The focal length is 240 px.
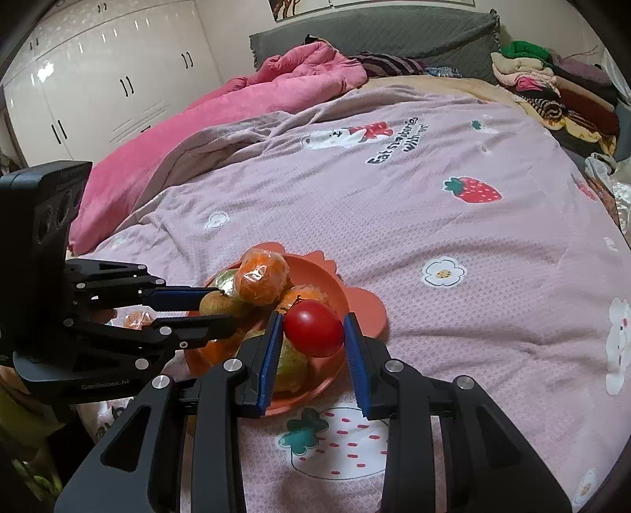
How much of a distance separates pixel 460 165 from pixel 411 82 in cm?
99.9

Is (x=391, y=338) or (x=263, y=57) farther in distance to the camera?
(x=263, y=57)

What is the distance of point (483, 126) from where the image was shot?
0.37 m

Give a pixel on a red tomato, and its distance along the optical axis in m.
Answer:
(313, 328), 0.112 m

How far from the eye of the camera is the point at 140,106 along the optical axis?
5.060ft

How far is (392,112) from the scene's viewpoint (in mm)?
476

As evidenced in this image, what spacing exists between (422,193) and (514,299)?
15.7cm

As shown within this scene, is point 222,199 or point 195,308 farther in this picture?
point 222,199

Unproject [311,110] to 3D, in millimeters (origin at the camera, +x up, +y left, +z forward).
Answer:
(349, 4, 488)

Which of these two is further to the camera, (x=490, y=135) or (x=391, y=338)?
(x=490, y=135)

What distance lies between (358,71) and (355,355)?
141.7 cm

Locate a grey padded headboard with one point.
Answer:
(375, 31)

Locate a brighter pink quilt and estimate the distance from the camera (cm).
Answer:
[252,98], 52.6 cm

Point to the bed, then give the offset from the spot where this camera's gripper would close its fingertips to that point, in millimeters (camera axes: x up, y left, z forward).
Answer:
(453, 245), offset (49, -119, 53)

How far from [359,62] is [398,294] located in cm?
158.5

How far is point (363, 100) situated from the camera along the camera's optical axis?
20.01 inches

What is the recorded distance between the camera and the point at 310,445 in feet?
0.39

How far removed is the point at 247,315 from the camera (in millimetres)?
173

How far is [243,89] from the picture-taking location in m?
0.54

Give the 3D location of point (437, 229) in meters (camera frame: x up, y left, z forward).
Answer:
(0.028, -0.114, 0.201)

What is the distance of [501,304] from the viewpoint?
0.14 meters
